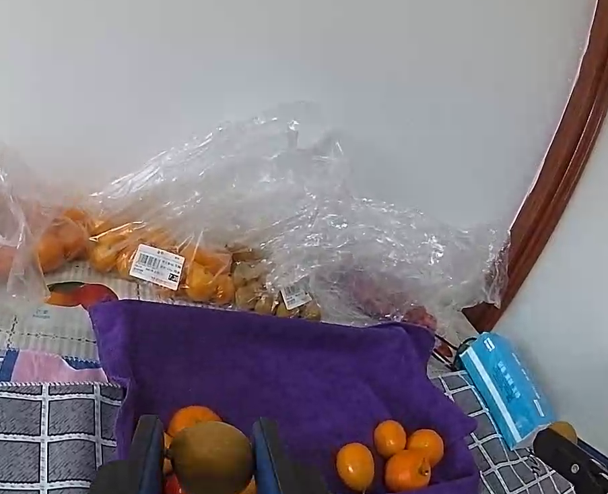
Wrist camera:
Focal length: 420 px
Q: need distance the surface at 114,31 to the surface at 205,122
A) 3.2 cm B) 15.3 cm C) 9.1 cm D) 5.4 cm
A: B) 15.3 cm
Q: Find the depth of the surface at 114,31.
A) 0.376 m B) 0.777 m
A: A) 0.376 m
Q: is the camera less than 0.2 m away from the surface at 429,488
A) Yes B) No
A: B) No
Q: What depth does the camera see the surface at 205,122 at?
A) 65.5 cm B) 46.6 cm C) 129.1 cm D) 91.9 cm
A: B) 46.6 cm
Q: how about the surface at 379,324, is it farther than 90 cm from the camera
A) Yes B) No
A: B) No
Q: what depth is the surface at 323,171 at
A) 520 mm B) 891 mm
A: A) 520 mm
